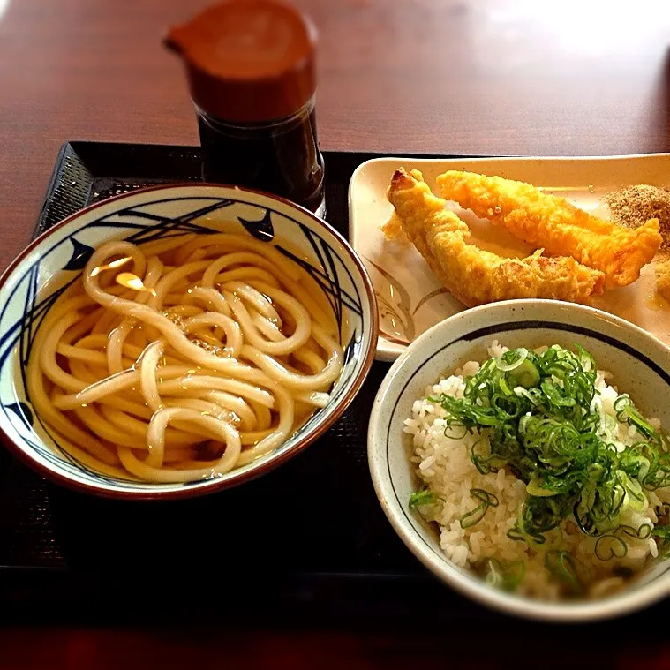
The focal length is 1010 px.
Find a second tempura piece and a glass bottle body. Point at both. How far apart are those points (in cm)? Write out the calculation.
Second tempura piece: pixel (555, 225), depth ≈ 58.6 cm
Glass bottle body: pixel (267, 155), depth ≈ 51.3 cm
Gap in the image plane ≈ 16.5 cm
Depth gap = 58.6 - 51.3 = 7.3 cm
Straight-line distance = √(gap in the image plane² + depth gap²) = √(16.5² + 7.3²) = 18.0 cm
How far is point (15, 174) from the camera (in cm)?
64.6
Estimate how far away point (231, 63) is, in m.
0.37
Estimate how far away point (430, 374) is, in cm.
49.3
